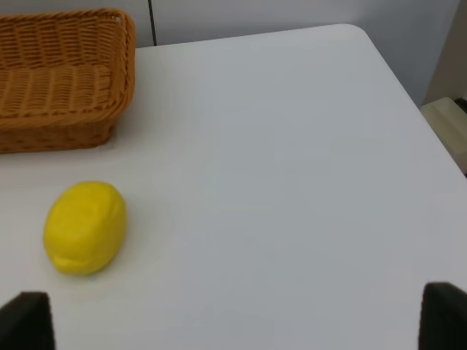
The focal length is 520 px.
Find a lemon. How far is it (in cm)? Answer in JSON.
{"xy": [83, 227], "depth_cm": 40.3}
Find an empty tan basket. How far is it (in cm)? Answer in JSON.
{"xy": [31, 85], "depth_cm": 61.7}
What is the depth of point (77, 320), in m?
0.404
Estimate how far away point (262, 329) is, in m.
0.395
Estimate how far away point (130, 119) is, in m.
0.577
